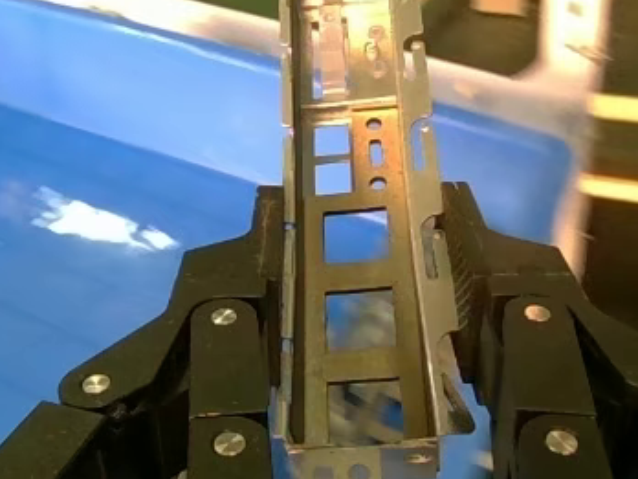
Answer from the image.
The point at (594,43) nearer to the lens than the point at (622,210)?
yes

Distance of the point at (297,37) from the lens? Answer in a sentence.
The camera is 19.1 cm from the point at (297,37).

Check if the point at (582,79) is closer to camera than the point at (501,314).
no

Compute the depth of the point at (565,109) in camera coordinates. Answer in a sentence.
The camera is 46.8 cm from the point at (565,109).

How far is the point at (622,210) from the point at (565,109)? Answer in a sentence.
It's about 106.3 cm.

